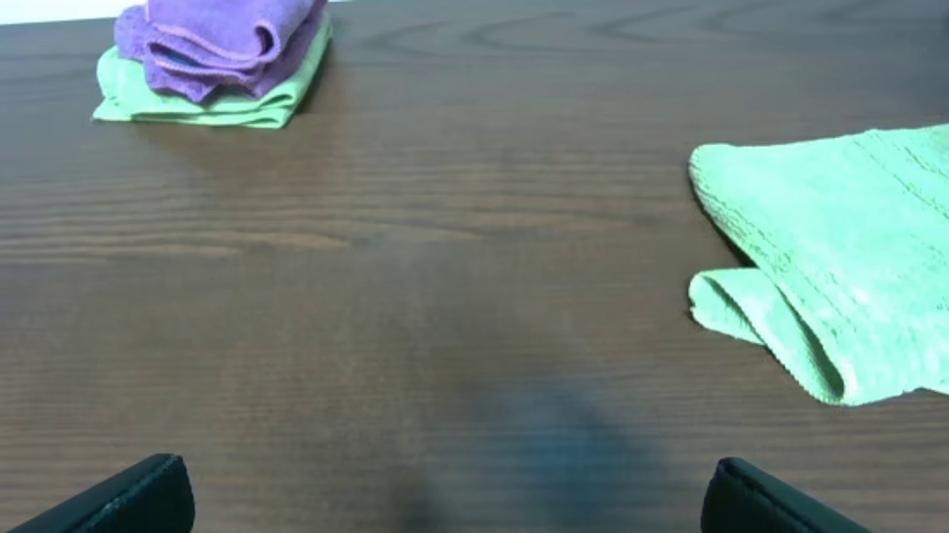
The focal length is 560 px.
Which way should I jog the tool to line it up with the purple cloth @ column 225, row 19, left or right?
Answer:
Left, no doubt.
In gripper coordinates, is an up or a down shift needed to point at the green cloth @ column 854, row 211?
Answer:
In the gripper's frame, pointing straight at the green cloth @ column 854, row 211 requires the gripper to move down.
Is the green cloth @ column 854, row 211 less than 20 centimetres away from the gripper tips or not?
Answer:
Nope.
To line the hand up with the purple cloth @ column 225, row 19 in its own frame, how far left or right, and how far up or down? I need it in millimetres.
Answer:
Move the gripper 140 millimetres left and 70 millimetres up.
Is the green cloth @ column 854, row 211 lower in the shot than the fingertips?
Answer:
Nope.
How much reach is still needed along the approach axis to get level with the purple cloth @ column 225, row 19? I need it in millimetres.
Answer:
Around 331 millimetres forward.
